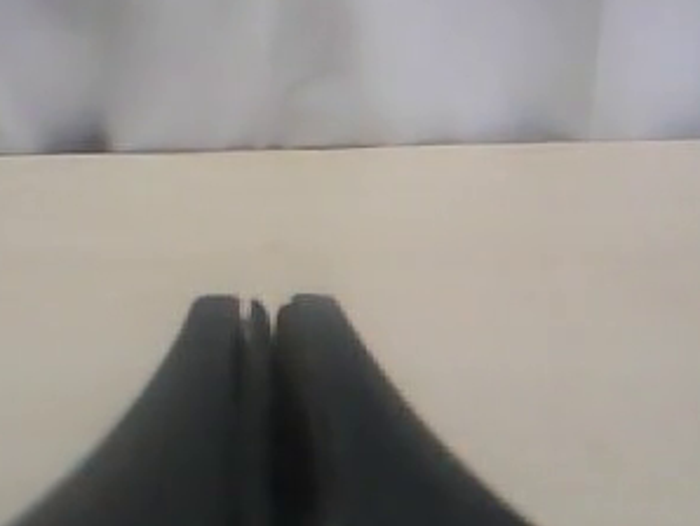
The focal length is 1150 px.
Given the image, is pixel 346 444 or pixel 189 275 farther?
pixel 189 275

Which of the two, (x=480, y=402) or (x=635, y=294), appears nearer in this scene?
(x=480, y=402)

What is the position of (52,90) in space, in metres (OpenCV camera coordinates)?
(-0.172, -0.099, 0.654)

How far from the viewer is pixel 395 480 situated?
8.3 centimetres

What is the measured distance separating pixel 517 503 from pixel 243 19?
1.064 feet

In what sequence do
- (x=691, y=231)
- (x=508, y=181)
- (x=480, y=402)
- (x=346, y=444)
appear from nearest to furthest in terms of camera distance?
(x=346, y=444) < (x=480, y=402) < (x=691, y=231) < (x=508, y=181)

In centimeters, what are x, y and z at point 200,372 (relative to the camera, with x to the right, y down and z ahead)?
(-1.2, 0.9, 9.7)

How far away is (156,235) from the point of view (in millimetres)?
597

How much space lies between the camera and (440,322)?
530mm

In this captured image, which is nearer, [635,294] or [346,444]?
[346,444]

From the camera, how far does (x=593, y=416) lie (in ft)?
1.55

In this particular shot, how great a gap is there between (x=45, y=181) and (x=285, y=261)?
168 millimetres

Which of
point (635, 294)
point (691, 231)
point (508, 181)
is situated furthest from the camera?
point (508, 181)

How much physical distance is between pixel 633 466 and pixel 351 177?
260 mm

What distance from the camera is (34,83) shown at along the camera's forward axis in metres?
0.65

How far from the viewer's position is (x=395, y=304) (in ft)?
1.78

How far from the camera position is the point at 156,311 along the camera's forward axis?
0.54 meters

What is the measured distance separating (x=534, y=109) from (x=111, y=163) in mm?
252

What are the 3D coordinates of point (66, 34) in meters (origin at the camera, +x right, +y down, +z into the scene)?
(-0.160, -0.128, 0.634)

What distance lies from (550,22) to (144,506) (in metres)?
0.61

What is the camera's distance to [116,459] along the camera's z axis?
8.3cm

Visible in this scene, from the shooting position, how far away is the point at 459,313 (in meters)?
0.54

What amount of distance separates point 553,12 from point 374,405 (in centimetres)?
58.7
